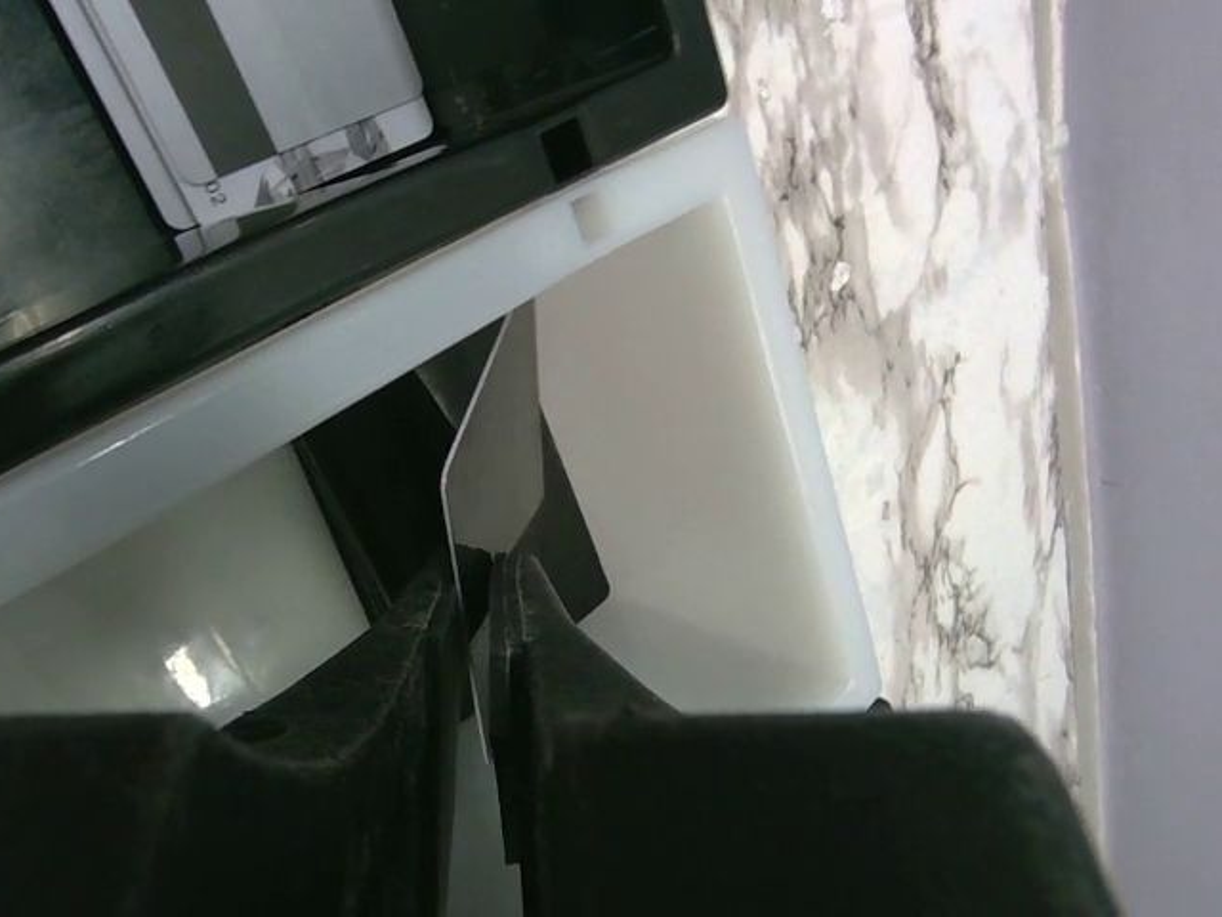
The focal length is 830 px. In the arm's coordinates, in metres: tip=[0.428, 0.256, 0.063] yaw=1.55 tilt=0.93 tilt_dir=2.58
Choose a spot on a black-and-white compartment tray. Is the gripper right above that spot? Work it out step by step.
Black-and-white compartment tray: pixel (182, 409)
Going straight down, the gripper lands at: (482, 565)
Gap right in the image ≈ -0.058 m
Gap up in the image ≈ 0.031 m
Image right, in the arm's axes = (cos(yaw), sin(yaw)) = (cos(1.55), sin(1.55)) = (0.021, 1.000)
Image up, in the arm's axes = (-sin(yaw), cos(yaw)) = (-1.000, 0.021)
Move = gap right × image right + gap up × image up = -0.058 × (0.021, 1.000) + 0.031 × (-1.000, 0.021) = (-0.032, -0.057) m
Target = tip + move = (0.428, 0.256) + (-0.032, -0.057) = (0.396, 0.199) m
Length of the move = √((-0.032)² + (-0.057)²) = 0.065 m
Lined up (within 0.02 m)? 0.065 ≥ 0.02, so no
